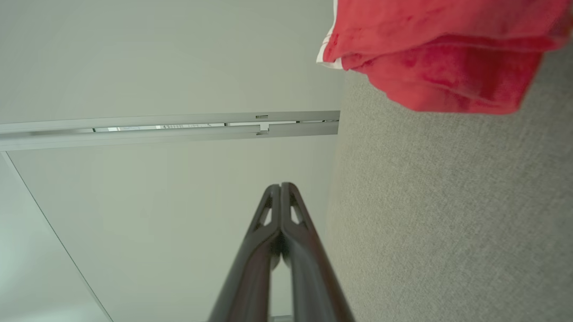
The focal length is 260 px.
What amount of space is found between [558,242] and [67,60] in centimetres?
86.5

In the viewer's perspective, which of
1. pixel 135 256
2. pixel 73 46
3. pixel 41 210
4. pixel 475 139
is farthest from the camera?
pixel 135 256

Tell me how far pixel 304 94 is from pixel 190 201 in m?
0.490

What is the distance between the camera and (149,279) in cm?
96.1

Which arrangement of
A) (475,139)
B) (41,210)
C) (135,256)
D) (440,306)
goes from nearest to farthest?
(475,139)
(440,306)
(41,210)
(135,256)

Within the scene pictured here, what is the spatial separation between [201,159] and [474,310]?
0.720 meters

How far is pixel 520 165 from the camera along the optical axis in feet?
0.428

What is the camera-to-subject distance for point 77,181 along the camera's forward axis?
2.427ft

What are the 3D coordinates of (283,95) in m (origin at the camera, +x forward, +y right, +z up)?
(0.725, -0.010, 0.179)

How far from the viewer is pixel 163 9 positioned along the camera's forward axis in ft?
1.928

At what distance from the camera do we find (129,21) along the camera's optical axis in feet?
1.928

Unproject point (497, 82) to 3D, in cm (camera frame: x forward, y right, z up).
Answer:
(8.7, 6.8, 2.5)

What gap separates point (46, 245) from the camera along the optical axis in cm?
82.4

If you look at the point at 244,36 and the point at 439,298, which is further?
the point at 244,36

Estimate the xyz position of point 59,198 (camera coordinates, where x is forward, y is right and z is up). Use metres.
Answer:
(0.757, -0.707, -0.117)

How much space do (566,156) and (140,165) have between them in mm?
842

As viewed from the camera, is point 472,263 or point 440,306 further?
point 440,306

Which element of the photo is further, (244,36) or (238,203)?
(238,203)

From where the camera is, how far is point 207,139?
742 mm

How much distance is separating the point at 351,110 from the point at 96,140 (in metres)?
0.701

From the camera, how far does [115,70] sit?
631 mm

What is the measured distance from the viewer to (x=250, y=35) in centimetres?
64.2

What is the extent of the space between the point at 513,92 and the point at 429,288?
165 mm
